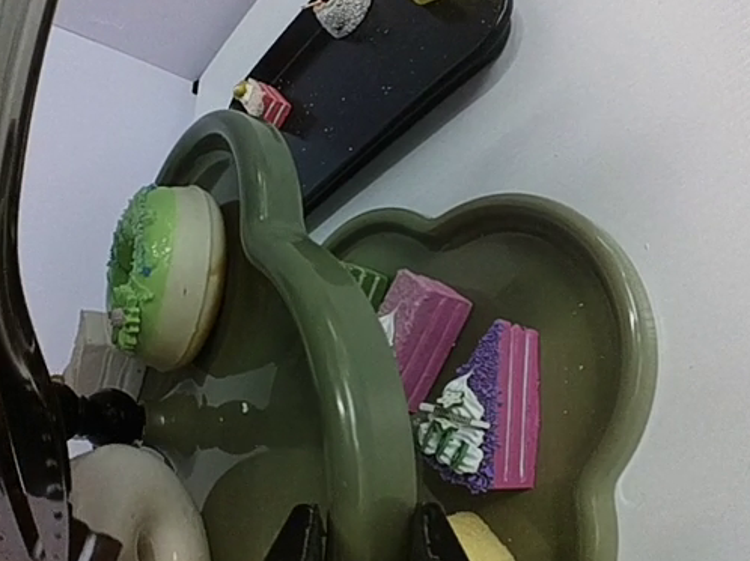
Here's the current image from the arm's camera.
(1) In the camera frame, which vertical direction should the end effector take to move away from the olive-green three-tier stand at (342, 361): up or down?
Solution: down
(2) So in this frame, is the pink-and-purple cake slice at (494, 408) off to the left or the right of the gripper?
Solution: right
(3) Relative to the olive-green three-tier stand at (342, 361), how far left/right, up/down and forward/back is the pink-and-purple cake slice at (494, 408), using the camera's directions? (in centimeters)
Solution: right: 5.5 cm; down: 3.9 cm; forward: 9.5 cm
